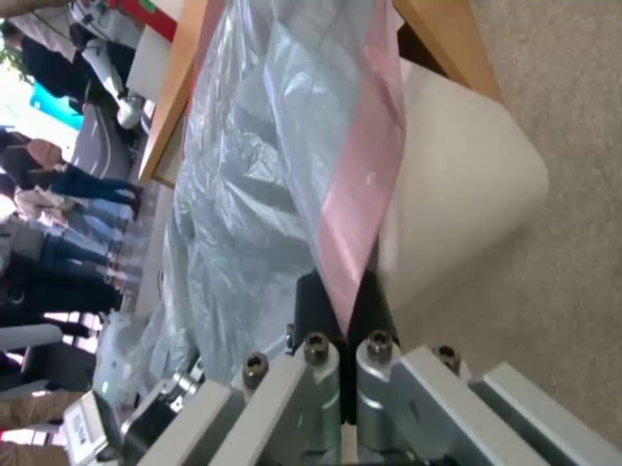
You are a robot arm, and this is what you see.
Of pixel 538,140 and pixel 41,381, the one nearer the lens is pixel 538,140.
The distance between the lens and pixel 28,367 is 1.62m.
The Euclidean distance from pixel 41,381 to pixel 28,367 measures 0.08m.
